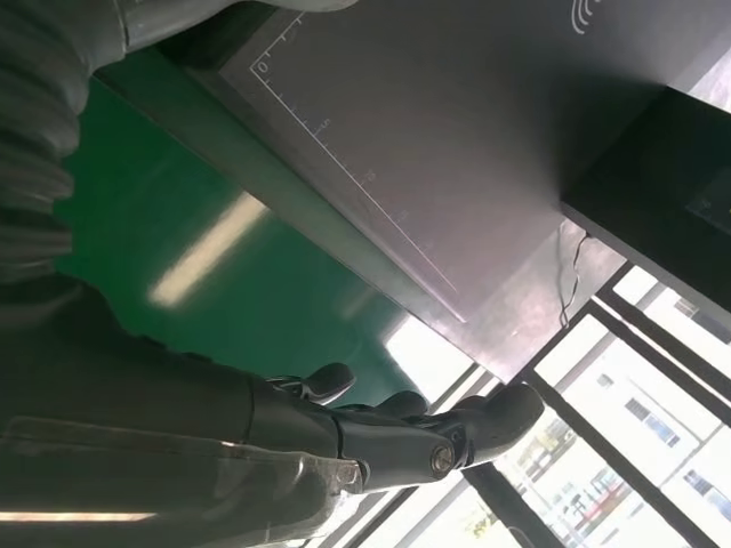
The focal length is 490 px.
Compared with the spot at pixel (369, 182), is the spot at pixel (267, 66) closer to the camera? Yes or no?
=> Yes.
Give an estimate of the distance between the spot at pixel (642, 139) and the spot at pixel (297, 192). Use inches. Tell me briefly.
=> I'd say 12.7 inches.
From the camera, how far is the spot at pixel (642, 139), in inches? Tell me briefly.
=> 16.5 inches or so.
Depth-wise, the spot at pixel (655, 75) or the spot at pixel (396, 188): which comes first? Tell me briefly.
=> Should be the spot at pixel (396, 188).
